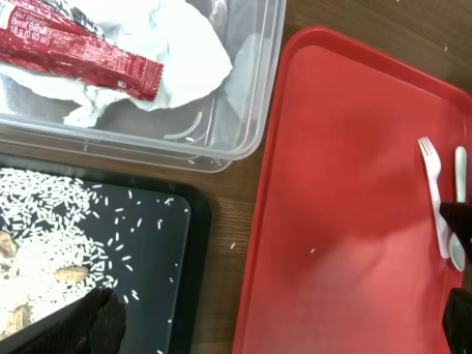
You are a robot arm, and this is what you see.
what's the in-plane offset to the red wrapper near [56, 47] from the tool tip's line left: 14.4 cm, then up: 6.0 cm
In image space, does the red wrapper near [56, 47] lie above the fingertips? yes
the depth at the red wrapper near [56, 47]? 21.0 cm
